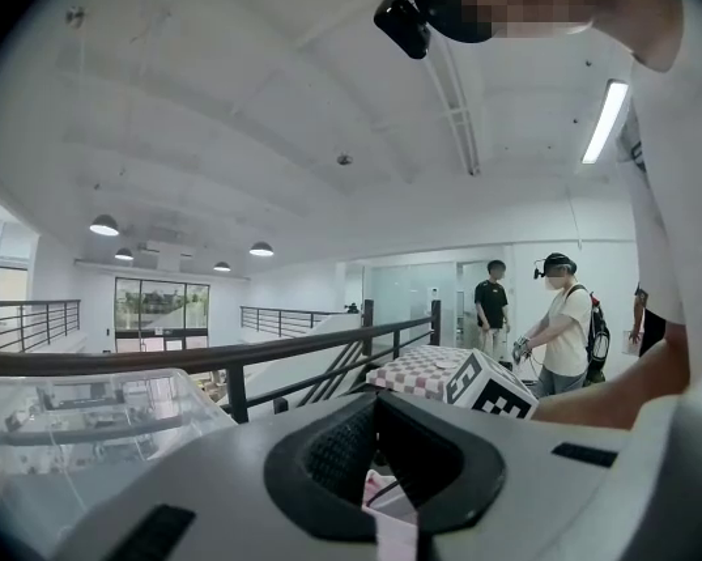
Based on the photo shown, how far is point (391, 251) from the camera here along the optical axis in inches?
138.62

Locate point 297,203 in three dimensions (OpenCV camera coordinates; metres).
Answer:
(-1.257, -1.789, 4.431)

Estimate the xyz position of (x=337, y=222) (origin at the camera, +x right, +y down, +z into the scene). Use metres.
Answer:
(-0.297, -1.265, 4.287)

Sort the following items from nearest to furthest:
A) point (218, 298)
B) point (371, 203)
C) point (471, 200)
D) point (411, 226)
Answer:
point (471, 200) → point (411, 226) → point (371, 203) → point (218, 298)

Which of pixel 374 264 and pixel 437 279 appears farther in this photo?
pixel 374 264

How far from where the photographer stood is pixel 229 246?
6173 mm

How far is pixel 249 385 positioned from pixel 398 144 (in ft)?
12.45

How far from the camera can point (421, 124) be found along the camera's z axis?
2.17m

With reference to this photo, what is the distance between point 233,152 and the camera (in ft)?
9.16

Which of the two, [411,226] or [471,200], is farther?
[411,226]

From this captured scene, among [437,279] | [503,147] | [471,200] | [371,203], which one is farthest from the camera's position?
[437,279]

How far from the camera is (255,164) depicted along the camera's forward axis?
3.13m

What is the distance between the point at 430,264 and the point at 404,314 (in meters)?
1.43

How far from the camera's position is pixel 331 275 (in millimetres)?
4771

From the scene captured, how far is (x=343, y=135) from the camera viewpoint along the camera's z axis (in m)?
2.57

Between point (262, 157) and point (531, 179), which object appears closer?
point (531, 179)

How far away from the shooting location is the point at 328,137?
2634 millimetres

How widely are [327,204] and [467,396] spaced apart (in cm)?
478.2

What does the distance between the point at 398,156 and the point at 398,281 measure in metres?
3.06

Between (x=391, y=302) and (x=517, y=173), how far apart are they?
12.993 feet

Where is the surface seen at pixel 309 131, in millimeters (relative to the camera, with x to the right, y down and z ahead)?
(-644, -2160, 2513)

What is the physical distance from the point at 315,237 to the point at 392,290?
2.39 metres

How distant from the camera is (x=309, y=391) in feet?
9.17
